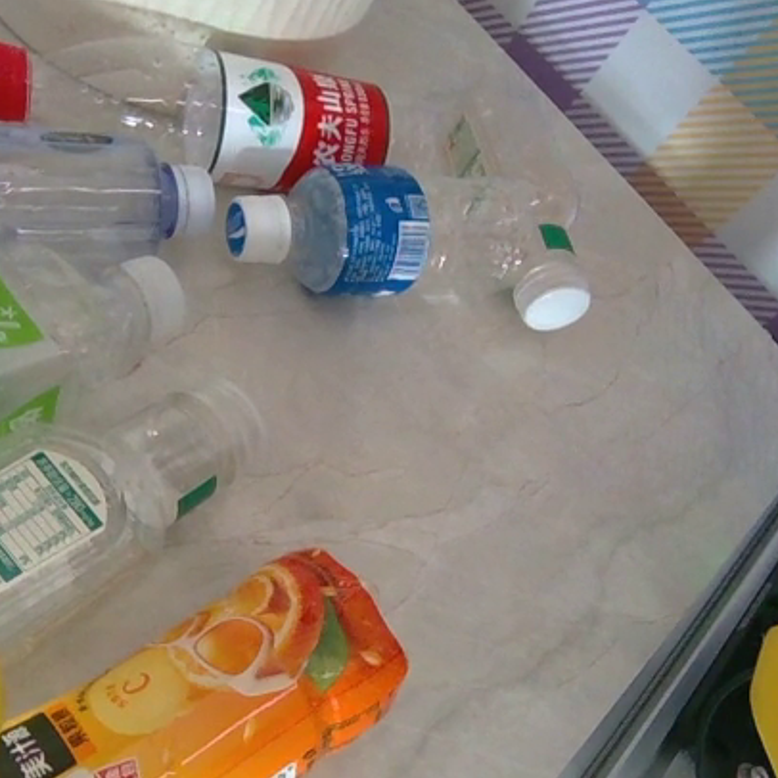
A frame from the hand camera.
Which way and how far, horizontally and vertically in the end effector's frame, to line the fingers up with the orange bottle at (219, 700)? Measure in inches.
left 1.6 in, down 3.7 in
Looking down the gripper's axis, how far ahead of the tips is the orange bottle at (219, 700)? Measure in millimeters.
78 mm
